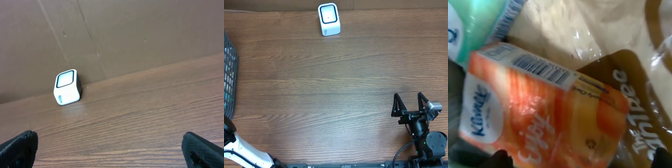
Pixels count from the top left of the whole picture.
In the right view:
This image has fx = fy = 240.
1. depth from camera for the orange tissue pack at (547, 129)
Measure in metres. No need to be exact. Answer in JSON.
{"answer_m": 0.10}
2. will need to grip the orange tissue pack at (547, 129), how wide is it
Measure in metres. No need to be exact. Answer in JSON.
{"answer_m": 0.05}
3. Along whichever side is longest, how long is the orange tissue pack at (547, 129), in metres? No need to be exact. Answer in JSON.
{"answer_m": 0.08}
